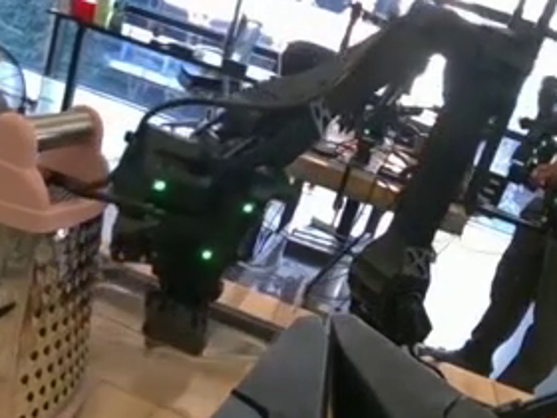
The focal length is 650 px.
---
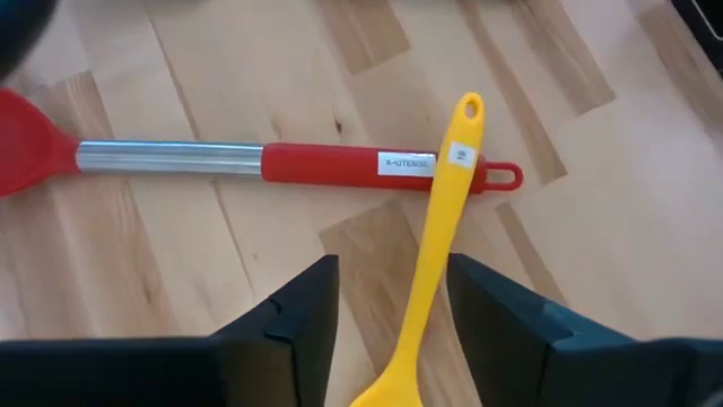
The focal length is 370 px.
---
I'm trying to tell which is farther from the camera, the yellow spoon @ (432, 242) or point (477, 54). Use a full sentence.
Between the yellow spoon @ (432, 242) and point (477, 54), the greater distance from the camera belongs to point (477, 54).
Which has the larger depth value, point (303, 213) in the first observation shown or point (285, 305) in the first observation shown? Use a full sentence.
Of point (303, 213) in the first observation shown and point (285, 305) in the first observation shown, the one farther from the camera is point (303, 213) in the first observation shown.
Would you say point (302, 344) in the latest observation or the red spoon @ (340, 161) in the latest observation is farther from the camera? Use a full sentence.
Of the two, point (302, 344) in the latest observation and the red spoon @ (340, 161) in the latest observation, the farther is the red spoon @ (340, 161) in the latest observation.
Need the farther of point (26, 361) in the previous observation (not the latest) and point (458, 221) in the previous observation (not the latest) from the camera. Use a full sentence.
When point (26, 361) in the previous observation (not the latest) and point (458, 221) in the previous observation (not the latest) are compared by camera distance, the farther is point (458, 221) in the previous observation (not the latest).
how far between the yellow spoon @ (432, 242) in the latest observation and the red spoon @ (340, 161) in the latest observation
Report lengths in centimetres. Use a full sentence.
A string stretched from the yellow spoon @ (432, 242) in the latest observation to the red spoon @ (340, 161) in the latest observation would measure 6.0 centimetres.
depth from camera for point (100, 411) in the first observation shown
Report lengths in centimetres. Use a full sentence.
The depth of point (100, 411) in the first observation shown is 56.7 centimetres.
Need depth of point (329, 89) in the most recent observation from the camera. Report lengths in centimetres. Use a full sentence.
Along the camera's viewing axis, point (329, 89) in the most recent observation is 20.7 centimetres out.
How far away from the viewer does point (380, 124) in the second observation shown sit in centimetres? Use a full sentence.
Point (380, 124) in the second observation shown is at a depth of 20.2 centimetres.
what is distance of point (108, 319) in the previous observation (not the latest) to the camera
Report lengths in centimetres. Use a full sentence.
The distance between the lens and point (108, 319) in the previous observation (not the latest) is 71.5 centimetres.
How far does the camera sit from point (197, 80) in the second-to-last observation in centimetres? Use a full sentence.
The camera's distance to point (197, 80) in the second-to-last observation comes out to 459.1 centimetres.
